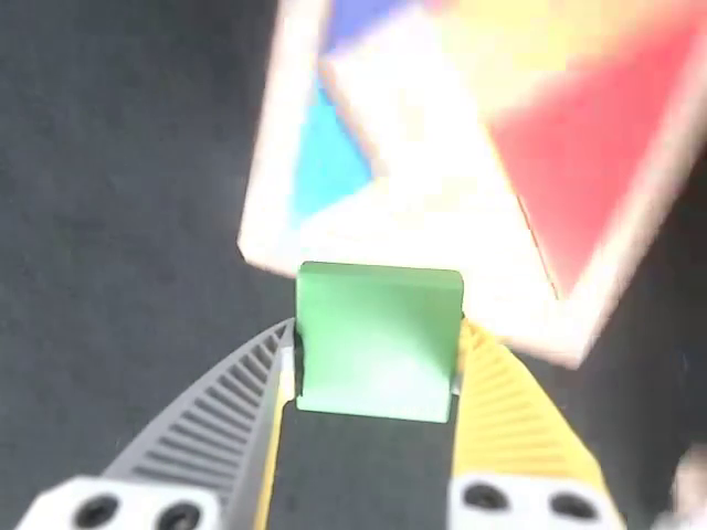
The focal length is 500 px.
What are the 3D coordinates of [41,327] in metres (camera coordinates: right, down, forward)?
(-0.110, 0.025, 0.185)

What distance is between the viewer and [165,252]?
171 mm

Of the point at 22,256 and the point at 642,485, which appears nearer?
the point at 22,256

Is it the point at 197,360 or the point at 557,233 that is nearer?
the point at 557,233

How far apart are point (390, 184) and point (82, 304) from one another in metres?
0.117

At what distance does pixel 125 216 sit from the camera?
0.546 feet

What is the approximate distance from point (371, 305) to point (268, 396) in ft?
0.100

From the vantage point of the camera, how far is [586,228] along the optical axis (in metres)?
0.160

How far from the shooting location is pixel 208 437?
0.283ft

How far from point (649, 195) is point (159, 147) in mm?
152

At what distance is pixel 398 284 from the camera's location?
4.38 inches

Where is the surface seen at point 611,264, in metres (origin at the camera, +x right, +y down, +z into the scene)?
(0.089, 0.002, 0.166)

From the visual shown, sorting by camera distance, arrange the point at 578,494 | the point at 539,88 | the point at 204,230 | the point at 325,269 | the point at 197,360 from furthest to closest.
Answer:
the point at 197,360
the point at 204,230
the point at 539,88
the point at 325,269
the point at 578,494

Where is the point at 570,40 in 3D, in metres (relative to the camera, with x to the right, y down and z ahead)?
(0.062, -0.059, 0.137)

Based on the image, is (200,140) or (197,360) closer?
(200,140)

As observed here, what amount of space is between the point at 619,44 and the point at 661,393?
0.128m

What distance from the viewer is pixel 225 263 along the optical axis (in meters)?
0.172

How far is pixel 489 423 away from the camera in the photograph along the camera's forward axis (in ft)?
0.297

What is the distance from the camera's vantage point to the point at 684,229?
0.162m

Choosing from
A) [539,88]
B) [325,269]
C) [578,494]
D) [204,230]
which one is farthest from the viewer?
[204,230]

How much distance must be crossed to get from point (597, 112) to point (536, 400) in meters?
0.092

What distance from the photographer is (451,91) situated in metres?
0.145

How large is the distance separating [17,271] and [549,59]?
184 mm
